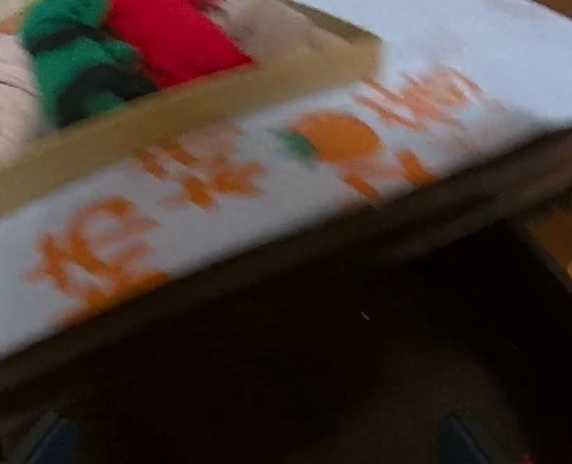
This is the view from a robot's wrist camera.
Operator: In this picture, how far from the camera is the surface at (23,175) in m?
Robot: approximately 0.175 metres
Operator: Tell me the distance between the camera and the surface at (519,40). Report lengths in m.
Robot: approximately 0.315 metres
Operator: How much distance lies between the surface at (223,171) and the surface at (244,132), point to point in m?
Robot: approximately 0.034 metres
